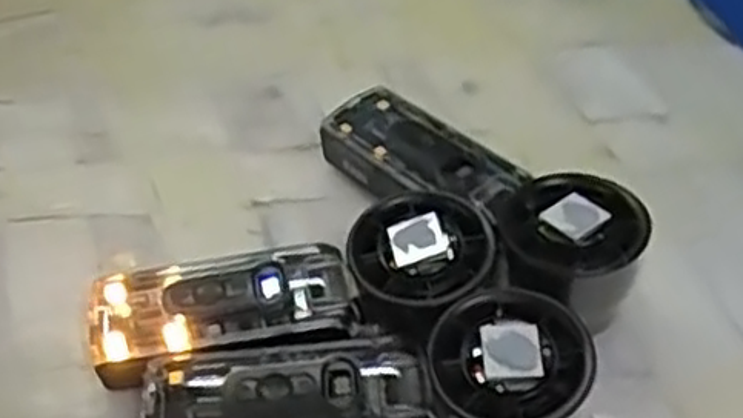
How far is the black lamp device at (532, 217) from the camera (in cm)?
45.3
